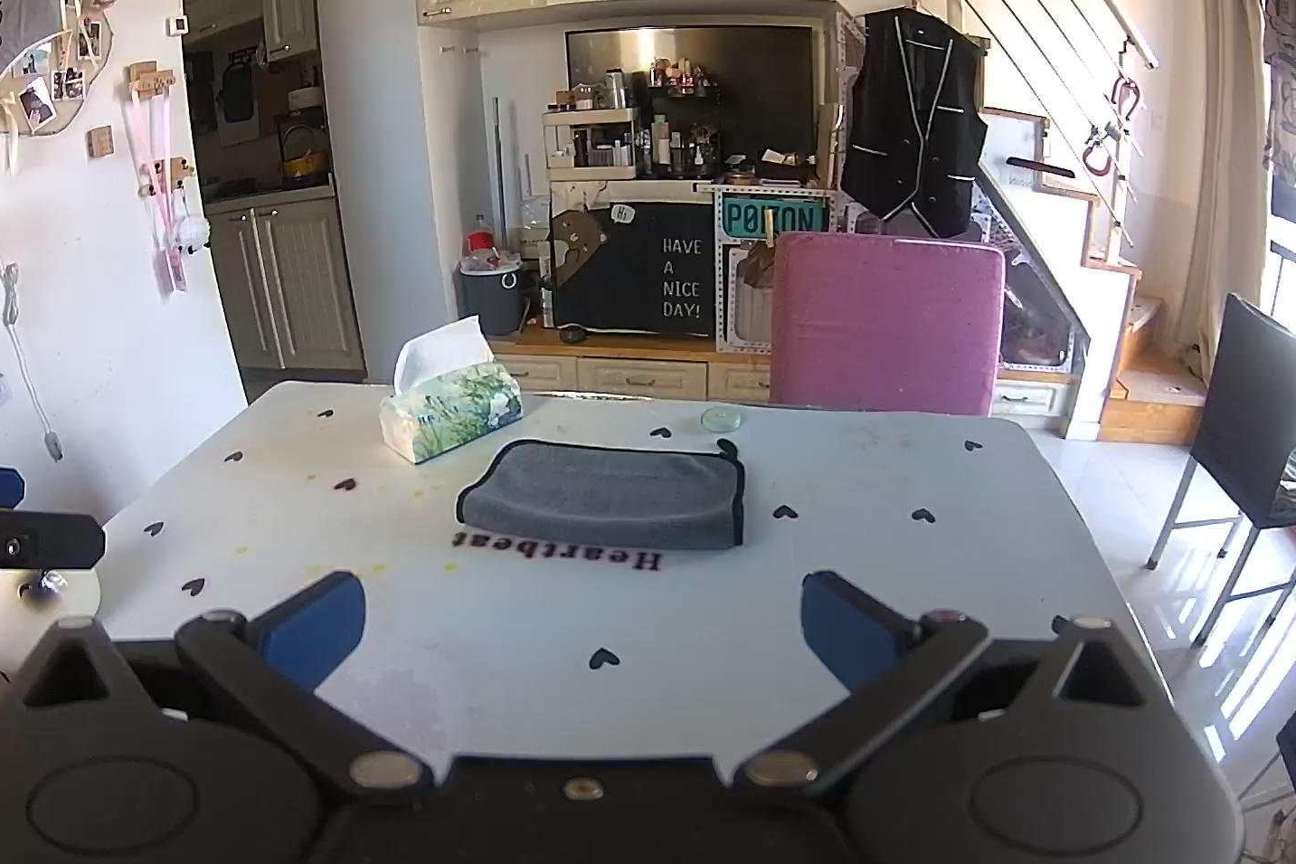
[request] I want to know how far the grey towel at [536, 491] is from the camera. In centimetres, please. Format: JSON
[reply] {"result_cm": 73.9}
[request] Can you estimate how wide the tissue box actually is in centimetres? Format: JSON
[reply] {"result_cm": 9.3}
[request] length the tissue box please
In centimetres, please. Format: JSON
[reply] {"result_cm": 18.7}
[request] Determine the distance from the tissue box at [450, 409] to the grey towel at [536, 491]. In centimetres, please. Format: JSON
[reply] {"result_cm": 17.2}
